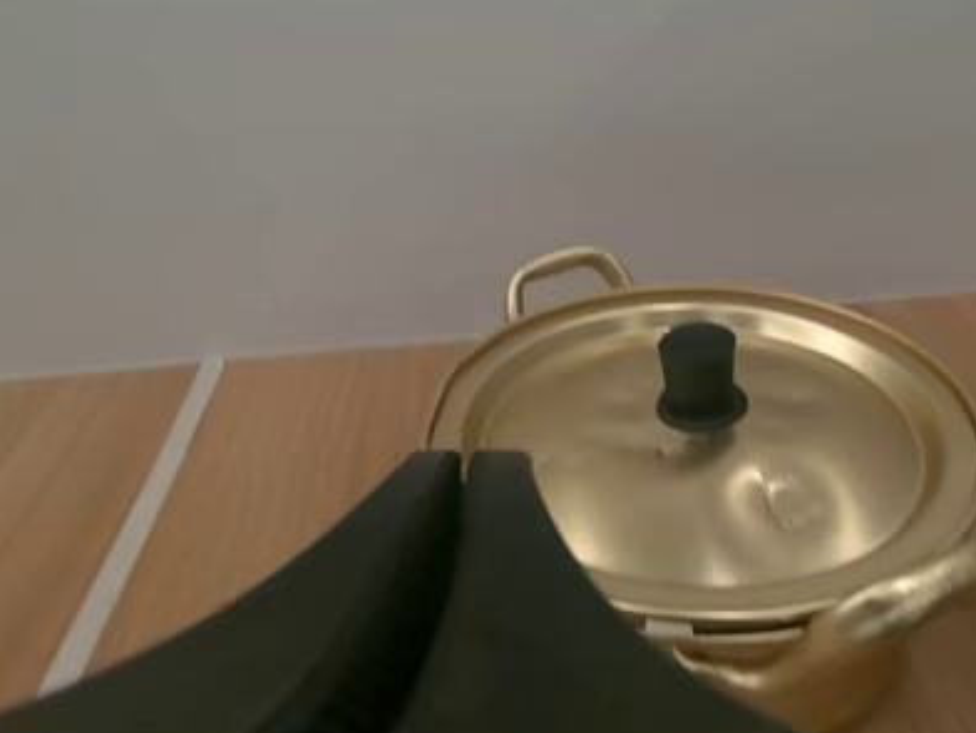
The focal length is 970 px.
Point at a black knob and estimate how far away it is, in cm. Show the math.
Position in the image: (696, 373)
Opposite edges: (701, 321), (701, 433)
Size in the image = 433 - 321 = 112 px
True size ≈ 3.3 cm
Depth = focal length · true size / size in the image = 970 · 3.3 / 112 = 28.6 cm
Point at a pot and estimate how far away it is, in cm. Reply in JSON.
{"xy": [753, 612], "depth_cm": 22.1}
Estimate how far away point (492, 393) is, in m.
0.32
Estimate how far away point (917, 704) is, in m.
0.28
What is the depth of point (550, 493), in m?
0.27
